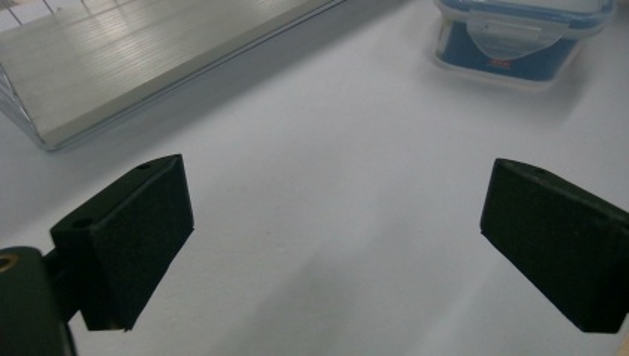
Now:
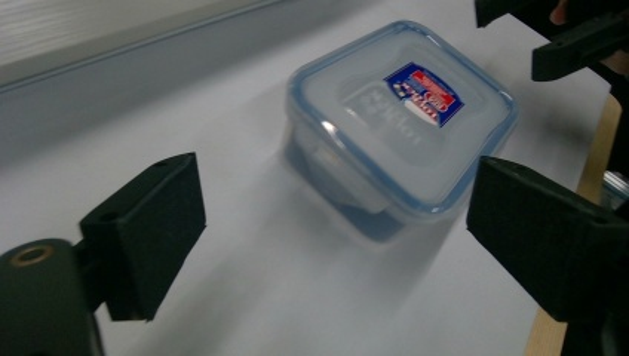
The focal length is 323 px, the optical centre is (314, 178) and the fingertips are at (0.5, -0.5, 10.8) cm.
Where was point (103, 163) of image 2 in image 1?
[253, 114]
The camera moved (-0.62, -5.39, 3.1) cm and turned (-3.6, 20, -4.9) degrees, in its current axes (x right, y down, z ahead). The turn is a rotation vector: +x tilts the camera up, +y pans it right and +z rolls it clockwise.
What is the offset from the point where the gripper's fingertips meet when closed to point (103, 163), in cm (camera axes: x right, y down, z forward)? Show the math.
Match in image 1: (253, 114)
Lens distortion: small
Without the rotation = (253, 114) rotated by (3.6, -20, 4.9) degrees = (128, 71)
Shift in y = 71 - 163 = -92 px
Pixels from centre = 71 - 178 = -107 px
Depth = (focal length * move down - pixels from centre * move ahead) / shift = (323 * (-5.39) - (-107) * 3.1) / (-92) = (-1740.97 - (-331.7)) / (-92) = -1409.27 / (-92) = 15.3 cm
Right of the camera = (x - centre x) * depth / focal length = (103 - 314) * 15.3 / 323 = -10.0 cm
Down from the camera = (y - centre y) * depth / focal length = (163 - 178) * 15.3 / 323 = -0.7 cm
From the fingertips = (right, down, depth) - fingertips = (-10.0, -0.7, 15.3) - (0.5, -0.5, 10.8) = (-10.5, -0.2, 4.5) cm
Between the fingers? no
